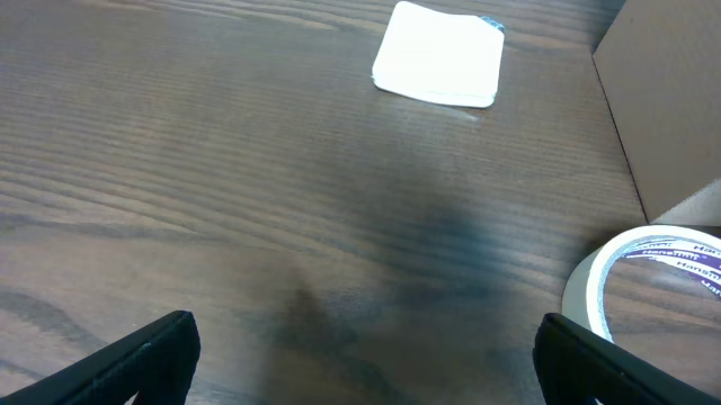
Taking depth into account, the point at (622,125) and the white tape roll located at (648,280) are 0.097 meters apart.
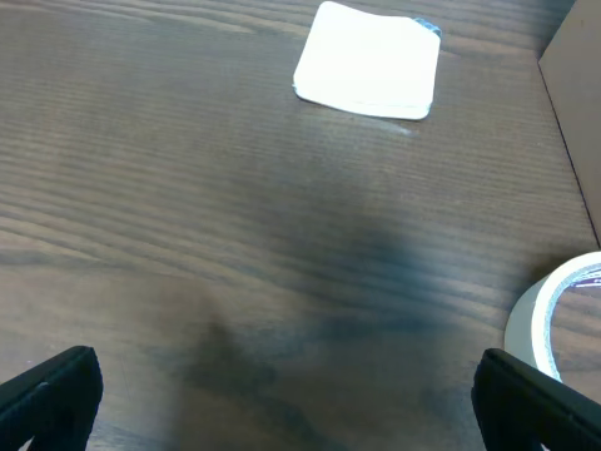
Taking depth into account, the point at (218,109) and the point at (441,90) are 0.136 meters apart.
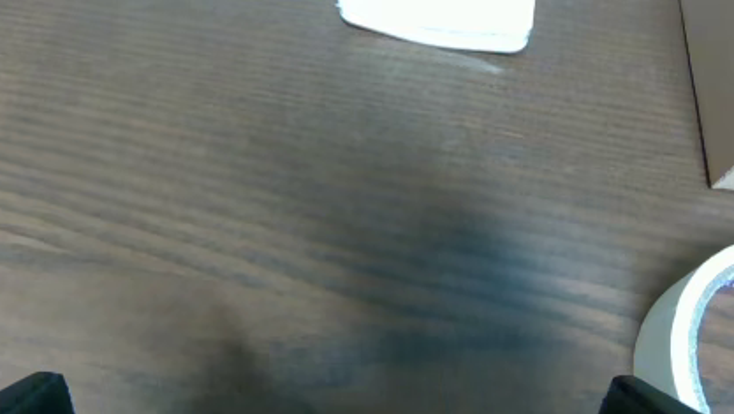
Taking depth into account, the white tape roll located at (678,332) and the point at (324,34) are 0.170 meters apart.
